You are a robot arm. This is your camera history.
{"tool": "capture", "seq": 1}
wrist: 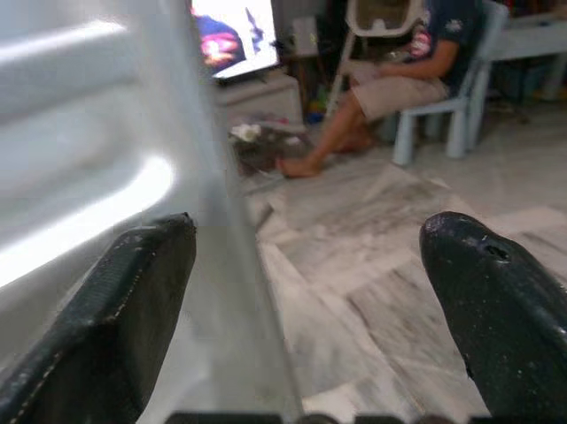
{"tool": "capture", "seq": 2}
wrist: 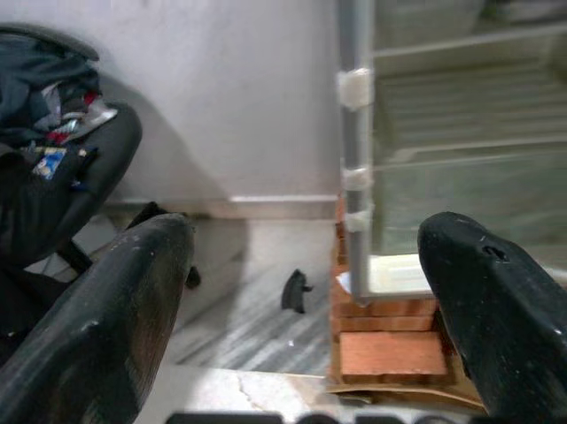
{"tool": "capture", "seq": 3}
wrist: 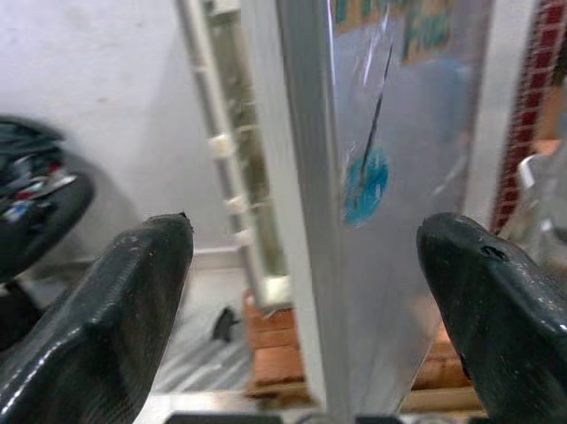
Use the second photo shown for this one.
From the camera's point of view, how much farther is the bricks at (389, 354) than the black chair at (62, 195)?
13.0 cm farther.
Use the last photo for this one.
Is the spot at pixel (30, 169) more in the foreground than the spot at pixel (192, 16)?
no
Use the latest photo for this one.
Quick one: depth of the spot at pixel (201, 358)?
Around 102.4 cm.
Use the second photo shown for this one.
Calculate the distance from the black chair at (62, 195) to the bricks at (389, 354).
About 69.7 cm, straight-line.
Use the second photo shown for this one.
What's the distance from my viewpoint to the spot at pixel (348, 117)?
The camera is 40.2 cm from the spot at pixel (348, 117).
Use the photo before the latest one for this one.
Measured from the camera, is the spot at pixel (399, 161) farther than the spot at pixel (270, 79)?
no
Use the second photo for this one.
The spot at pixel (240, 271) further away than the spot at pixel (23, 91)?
yes
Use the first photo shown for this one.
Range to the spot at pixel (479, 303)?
I'd estimate 7.6 cm.
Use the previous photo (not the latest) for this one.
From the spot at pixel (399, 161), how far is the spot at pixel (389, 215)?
approx 12.1 cm
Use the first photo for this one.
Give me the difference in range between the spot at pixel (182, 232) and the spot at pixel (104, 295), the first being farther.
Roughly 3.0 cm.
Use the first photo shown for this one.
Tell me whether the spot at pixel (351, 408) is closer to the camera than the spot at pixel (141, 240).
no
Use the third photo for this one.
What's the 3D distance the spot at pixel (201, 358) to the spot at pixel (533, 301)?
It comes to 108.2 cm.
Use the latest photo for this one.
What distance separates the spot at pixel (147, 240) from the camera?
The camera is 7.6 cm from the spot at pixel (147, 240).
